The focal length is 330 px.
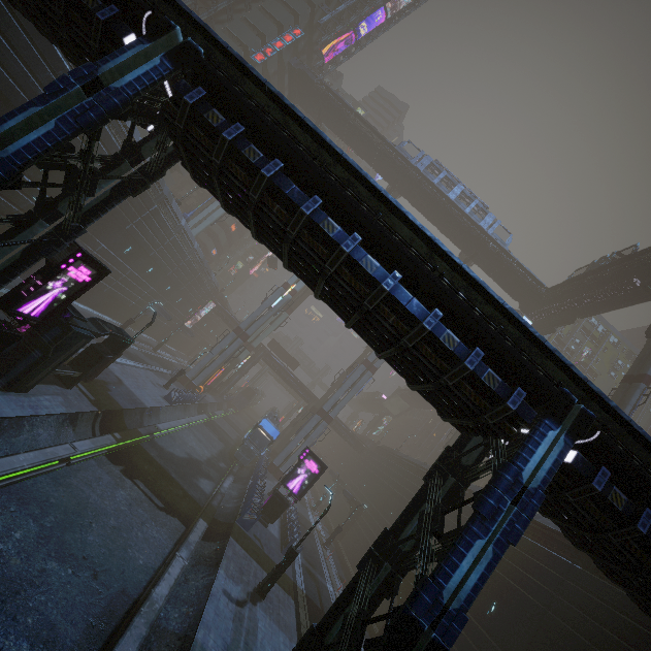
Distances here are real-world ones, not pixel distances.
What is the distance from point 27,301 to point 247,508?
57.2ft

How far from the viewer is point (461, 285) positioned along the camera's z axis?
8.07m

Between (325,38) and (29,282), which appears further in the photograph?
(325,38)

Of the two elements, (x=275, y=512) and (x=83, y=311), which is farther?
(x=83, y=311)

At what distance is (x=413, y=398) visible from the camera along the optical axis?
6883 cm

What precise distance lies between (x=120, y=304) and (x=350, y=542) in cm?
3969

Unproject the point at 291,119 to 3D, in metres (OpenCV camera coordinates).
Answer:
(-0.83, -5.05, 8.11)

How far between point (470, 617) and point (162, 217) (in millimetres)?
40960

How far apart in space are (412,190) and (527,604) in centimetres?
4612

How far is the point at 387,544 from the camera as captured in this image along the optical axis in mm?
8908

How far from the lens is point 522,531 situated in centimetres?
707

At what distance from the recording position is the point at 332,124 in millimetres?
49957

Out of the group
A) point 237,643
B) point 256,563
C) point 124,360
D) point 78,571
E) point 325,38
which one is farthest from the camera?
point 325,38

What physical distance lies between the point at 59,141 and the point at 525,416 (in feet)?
41.3

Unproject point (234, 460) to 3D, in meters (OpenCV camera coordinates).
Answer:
(-10.24, 15.28, 37.29)

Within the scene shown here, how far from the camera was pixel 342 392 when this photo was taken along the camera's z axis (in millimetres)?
44008

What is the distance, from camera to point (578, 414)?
7876 millimetres

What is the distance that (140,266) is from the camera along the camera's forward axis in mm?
37297

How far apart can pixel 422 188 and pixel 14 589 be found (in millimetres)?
50811

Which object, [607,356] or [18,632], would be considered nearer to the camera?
[18,632]

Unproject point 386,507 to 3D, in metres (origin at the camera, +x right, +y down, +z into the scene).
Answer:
(7.26, 21.61, 39.14)

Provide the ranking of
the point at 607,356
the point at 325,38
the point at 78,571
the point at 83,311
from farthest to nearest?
the point at 607,356, the point at 325,38, the point at 83,311, the point at 78,571

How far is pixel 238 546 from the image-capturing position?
1825 centimetres
